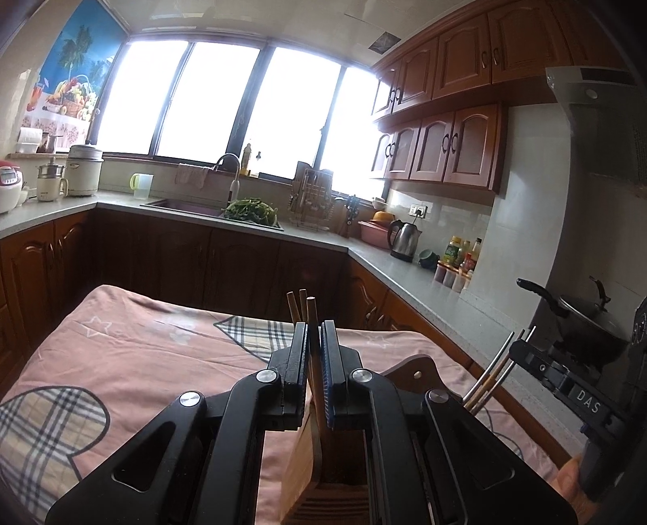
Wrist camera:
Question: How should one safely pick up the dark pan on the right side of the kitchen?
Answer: It should be grasped firmly by its long handle and kept level, after checking whether it is hot.

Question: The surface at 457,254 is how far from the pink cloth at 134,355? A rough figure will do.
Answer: approximately 137 cm

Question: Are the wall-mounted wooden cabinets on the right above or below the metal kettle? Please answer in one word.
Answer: Above

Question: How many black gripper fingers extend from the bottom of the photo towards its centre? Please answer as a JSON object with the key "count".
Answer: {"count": 2}

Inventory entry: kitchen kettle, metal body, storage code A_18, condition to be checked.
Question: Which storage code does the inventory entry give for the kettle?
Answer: The storage code given for the kettle is A_18.

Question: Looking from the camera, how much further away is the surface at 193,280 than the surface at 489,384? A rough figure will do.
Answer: approximately 104 cm

